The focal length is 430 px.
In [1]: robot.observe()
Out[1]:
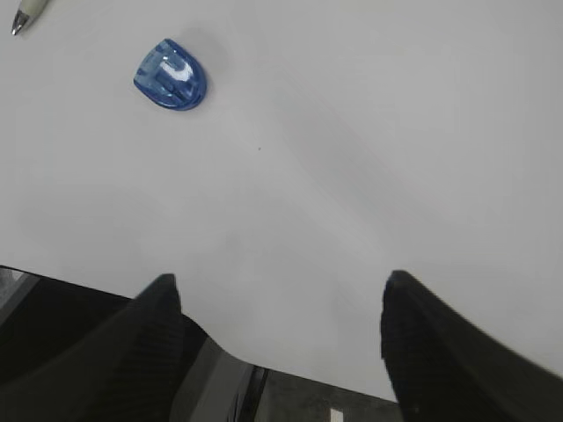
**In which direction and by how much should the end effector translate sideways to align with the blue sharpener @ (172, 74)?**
Looks like 61 mm left.

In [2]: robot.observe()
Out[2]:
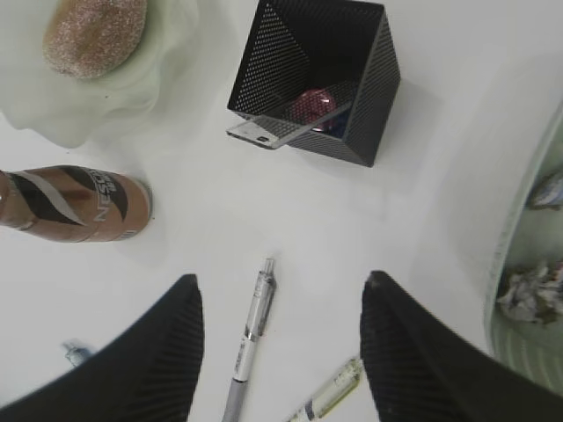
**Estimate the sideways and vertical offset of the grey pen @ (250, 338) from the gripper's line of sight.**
Correction is 19 mm left and 166 mm down.

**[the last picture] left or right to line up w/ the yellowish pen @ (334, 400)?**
From what I can see, right.

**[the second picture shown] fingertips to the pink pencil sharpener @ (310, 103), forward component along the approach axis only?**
About 206 mm.

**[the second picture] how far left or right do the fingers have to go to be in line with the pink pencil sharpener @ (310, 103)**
Just about 26 mm right.

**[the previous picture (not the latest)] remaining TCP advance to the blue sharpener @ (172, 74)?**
Estimated 171 mm.

